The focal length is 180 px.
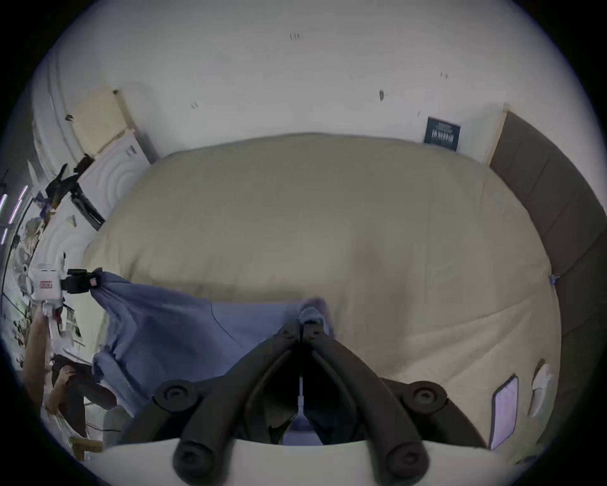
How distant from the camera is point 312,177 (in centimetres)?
48.5

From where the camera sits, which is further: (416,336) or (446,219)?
(446,219)

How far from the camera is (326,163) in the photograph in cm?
52.9

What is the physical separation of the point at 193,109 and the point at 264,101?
1.542ft

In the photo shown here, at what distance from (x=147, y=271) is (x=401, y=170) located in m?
0.782

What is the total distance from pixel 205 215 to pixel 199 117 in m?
0.810

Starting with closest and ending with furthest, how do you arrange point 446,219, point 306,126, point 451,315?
point 451,315
point 446,219
point 306,126

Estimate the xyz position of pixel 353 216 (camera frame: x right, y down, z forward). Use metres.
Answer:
(0.107, -0.059, 0.375)

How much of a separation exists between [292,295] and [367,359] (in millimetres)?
156

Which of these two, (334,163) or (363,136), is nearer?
(334,163)

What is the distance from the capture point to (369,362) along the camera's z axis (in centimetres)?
21.1

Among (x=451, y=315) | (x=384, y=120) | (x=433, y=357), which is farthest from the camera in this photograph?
(x=384, y=120)

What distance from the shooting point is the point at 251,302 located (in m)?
0.288

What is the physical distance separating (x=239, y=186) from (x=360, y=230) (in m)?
0.378

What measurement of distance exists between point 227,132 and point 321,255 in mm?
940

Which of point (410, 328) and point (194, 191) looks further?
point (194, 191)

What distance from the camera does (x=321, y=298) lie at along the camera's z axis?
27.9 cm

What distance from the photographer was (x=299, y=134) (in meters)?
0.736

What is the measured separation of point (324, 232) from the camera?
0.358 metres

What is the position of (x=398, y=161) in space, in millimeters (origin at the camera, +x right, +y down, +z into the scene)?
(314, -270, 503)

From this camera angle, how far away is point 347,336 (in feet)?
0.782

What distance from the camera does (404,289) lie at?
26.5cm

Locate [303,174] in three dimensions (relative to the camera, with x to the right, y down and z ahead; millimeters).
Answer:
(0, -203, 502)
